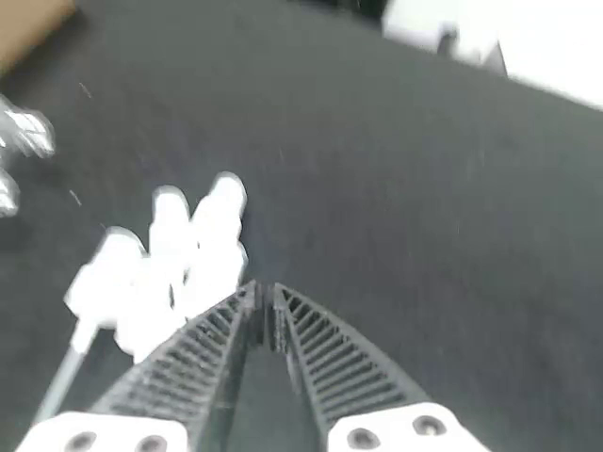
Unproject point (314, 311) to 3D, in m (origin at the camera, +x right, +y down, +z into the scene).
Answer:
(0.005, 0.024, 0.115)

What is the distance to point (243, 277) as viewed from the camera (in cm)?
24.0

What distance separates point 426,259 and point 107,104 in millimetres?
236

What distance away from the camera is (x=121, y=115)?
28.8 centimetres

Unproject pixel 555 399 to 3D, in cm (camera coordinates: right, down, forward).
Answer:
(14.6, 10.1, 24.0)

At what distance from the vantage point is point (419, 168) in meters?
0.322

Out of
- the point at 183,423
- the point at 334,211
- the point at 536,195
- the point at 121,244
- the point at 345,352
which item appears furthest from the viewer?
the point at 536,195

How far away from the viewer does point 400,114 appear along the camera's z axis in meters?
0.352

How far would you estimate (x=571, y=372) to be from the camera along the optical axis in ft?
0.827

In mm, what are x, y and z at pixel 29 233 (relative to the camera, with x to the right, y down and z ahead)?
(-141, 6, 228)

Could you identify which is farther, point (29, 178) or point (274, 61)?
point (274, 61)

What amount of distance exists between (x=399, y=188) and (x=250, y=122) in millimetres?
118

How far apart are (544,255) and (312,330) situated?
0.254 meters

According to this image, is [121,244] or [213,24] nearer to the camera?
[121,244]

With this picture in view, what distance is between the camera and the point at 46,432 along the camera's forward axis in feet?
0.239

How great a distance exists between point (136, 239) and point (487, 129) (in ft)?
0.966

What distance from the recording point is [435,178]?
12.57 inches

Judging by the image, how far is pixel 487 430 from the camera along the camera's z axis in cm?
22.2

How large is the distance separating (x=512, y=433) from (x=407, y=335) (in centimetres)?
7.1

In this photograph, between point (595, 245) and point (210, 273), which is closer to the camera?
point (210, 273)

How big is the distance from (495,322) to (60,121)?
0.299m

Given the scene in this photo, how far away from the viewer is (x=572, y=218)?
0.323 metres

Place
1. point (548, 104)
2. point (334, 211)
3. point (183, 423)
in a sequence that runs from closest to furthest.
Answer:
point (183, 423) < point (334, 211) < point (548, 104)
